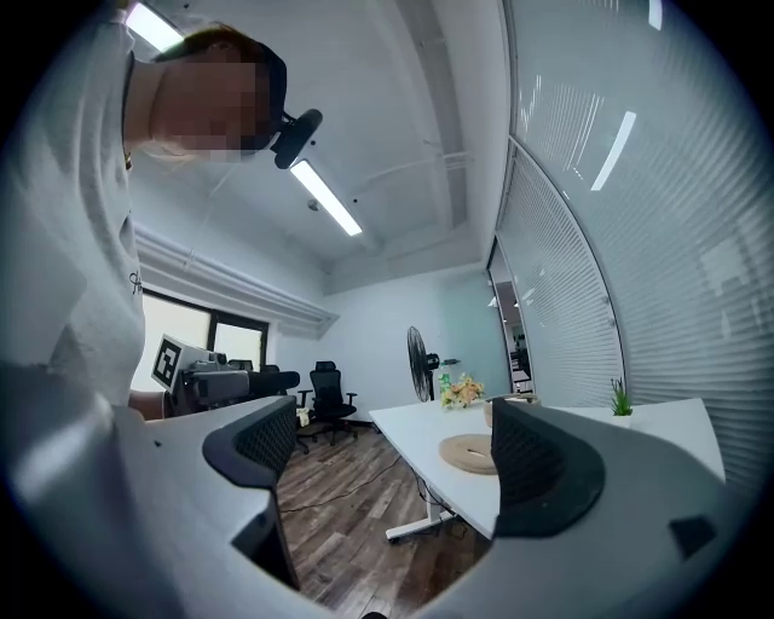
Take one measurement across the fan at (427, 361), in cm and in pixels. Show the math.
Real span ≈ 28.6 cm
Edges: (410, 365), (438, 360)
Span in pixels = √((438 − 410)² + (365 − 360)²) = 28 px
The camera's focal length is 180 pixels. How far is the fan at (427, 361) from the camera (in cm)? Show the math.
Depth = focal length × real span ÷ span in pixels = 180 × 28.6 ÷ 28 = 183.9 cm
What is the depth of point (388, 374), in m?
2.712
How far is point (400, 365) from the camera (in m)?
2.676
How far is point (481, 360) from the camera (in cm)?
230.3
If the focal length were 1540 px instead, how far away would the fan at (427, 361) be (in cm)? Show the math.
Depth = focal length × real span ÷ span in pixels = 1540 × 28.6 ÷ 28 = 1573.0 cm
